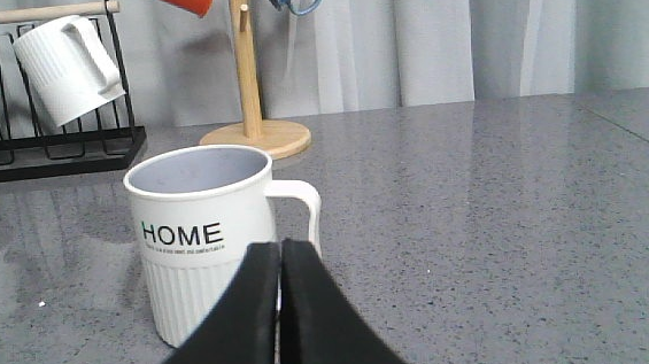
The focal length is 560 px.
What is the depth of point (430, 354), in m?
0.298
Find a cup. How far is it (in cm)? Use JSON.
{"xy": [72, 74], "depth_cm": 58.3}
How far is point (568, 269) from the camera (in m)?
0.363
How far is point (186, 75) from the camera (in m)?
0.772
